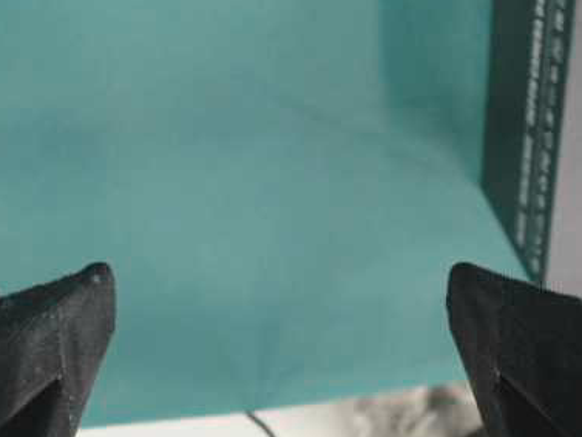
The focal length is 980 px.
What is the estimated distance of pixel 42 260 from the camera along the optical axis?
1.398 feet

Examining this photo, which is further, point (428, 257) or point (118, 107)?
point (428, 257)

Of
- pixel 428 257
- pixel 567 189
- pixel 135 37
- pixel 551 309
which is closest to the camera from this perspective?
pixel 551 309

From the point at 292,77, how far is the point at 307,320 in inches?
4.81

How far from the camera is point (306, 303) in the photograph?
1.488 feet

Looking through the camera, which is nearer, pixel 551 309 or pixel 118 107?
pixel 551 309

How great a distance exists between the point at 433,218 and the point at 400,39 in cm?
8.6

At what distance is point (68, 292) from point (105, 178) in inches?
10.59

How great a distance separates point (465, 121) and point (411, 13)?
0.180ft

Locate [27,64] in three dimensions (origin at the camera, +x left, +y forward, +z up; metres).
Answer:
(0.102, 0.378, 0.060)

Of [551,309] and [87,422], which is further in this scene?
[87,422]

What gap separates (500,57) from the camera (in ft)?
1.262

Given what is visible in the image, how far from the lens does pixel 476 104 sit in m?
0.411

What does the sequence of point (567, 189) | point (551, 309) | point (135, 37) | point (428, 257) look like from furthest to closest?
point (428, 257) > point (135, 37) > point (567, 189) > point (551, 309)

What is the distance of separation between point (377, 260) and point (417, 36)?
0.106 m

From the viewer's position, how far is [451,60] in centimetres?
40.0

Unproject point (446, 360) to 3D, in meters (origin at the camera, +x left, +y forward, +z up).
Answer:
(-0.076, 0.476, -0.069)

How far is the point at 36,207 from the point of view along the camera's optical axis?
16.21 inches

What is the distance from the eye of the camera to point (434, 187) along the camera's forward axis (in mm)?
429

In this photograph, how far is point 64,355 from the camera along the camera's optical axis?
14.2cm

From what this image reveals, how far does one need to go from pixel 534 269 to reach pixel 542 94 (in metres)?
0.065

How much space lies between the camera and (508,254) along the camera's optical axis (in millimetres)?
451

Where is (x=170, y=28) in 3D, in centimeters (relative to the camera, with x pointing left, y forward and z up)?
(4.6, 37.7, 7.3)
